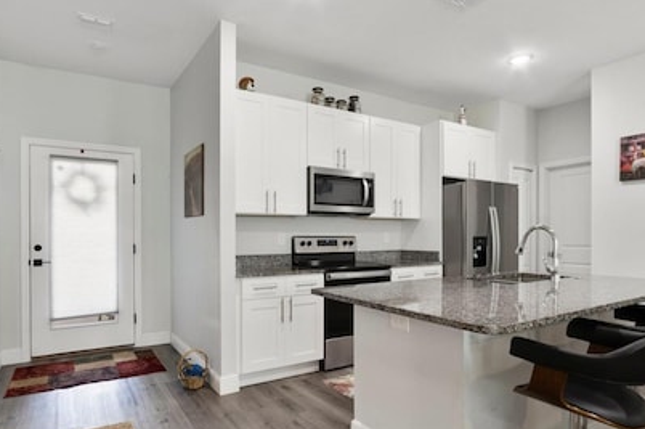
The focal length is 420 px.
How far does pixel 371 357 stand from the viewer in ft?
7.25

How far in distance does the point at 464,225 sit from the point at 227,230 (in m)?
2.58

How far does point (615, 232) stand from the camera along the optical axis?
13.2ft

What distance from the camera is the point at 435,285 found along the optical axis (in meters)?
2.37

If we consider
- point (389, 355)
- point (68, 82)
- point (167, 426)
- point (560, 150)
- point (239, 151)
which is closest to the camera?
point (389, 355)

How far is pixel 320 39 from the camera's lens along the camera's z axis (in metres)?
3.68

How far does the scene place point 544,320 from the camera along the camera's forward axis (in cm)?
142

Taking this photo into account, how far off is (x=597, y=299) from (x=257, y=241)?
2930 mm

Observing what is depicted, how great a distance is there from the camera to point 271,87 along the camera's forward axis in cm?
430

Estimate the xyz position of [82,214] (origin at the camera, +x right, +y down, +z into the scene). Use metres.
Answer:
(-2.48, 0.02, 4.36)

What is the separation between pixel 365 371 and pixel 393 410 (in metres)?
0.27

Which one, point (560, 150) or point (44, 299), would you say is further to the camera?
point (560, 150)

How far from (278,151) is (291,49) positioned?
91 cm

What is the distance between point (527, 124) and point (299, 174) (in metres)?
3.45

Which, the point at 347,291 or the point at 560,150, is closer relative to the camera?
the point at 347,291

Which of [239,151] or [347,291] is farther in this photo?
[239,151]

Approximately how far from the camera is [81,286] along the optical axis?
430 centimetres

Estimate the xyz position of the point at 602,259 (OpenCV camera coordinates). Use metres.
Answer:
(2.77, 0.46, 4.10)

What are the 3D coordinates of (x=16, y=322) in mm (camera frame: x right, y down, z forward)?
(-2933, 1046, 3958)

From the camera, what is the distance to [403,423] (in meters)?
1.99

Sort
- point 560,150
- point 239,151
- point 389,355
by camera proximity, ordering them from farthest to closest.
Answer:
1. point 560,150
2. point 239,151
3. point 389,355

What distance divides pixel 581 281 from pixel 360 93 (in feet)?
10.7

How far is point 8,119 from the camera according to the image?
4075 millimetres
